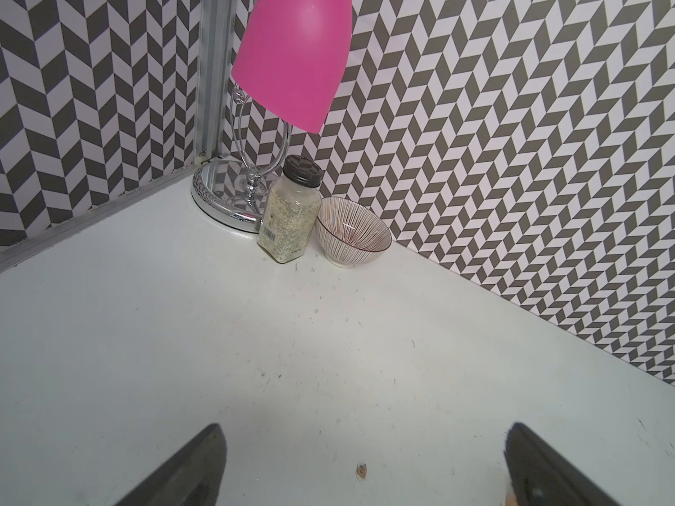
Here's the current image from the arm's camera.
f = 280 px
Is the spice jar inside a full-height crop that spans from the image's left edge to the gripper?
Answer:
yes
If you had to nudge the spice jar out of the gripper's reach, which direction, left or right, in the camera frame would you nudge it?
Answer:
left
